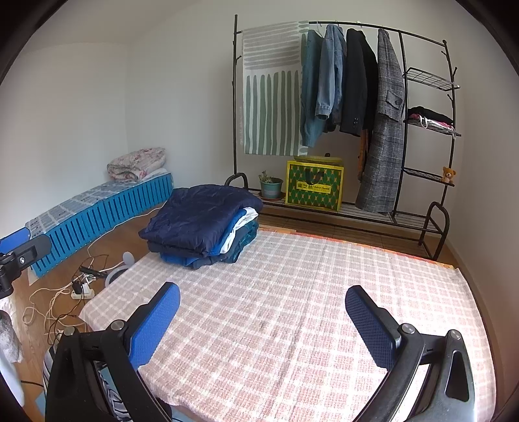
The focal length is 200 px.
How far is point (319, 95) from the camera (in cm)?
72.0
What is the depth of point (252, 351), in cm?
33.2
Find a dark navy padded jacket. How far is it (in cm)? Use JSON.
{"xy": [199, 219], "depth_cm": 55.5}
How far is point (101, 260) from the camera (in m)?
1.08
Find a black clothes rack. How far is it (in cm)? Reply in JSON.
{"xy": [404, 146], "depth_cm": 81.9}
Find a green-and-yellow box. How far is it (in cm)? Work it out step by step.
Pixel: (312, 186)
Endpoints: (312, 208), (316, 162)
Apparent size = √((316 − 312)² + (208 − 162)²) = 46 px
Real size ≈ 26.9 cm
Distance = focal length × real size ÷ apparent size = 200 × 26.9 ÷ 46 = 117.0 cm
